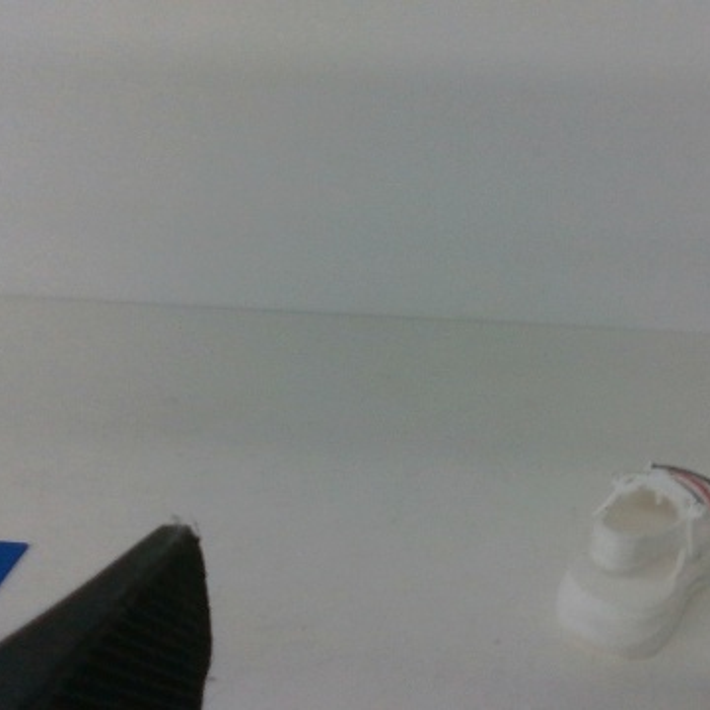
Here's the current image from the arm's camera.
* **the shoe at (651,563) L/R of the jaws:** right
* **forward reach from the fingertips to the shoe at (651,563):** 21 cm
